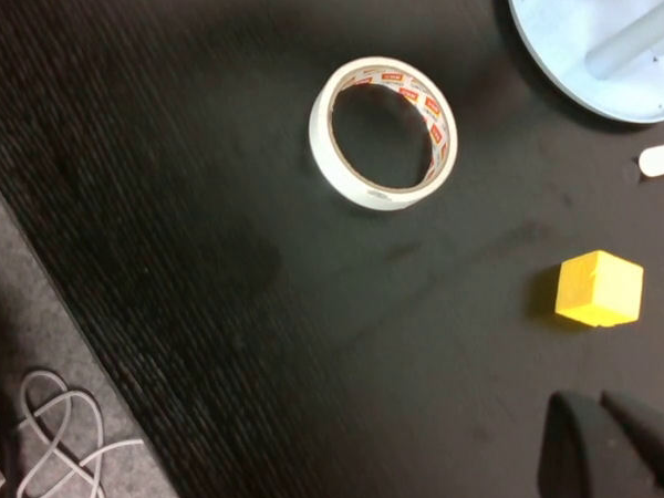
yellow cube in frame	Yes
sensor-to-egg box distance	Not visible
